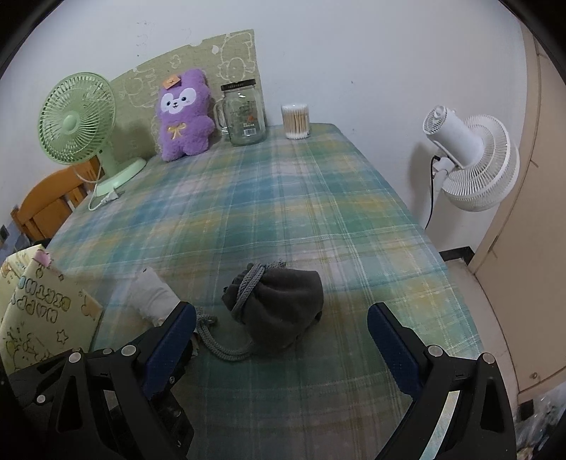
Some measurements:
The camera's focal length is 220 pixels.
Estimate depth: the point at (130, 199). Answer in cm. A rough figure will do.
It's roughly 33 cm from the lens.
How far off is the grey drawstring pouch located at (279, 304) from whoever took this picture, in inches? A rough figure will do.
Roughly 5 in from the viewpoint.
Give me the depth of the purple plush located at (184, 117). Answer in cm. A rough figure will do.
I'd say 38 cm.
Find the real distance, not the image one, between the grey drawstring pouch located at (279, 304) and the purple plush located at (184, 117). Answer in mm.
450 mm
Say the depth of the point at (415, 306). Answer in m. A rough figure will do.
Around 0.14 m.
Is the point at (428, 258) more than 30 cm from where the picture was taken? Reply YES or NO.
NO
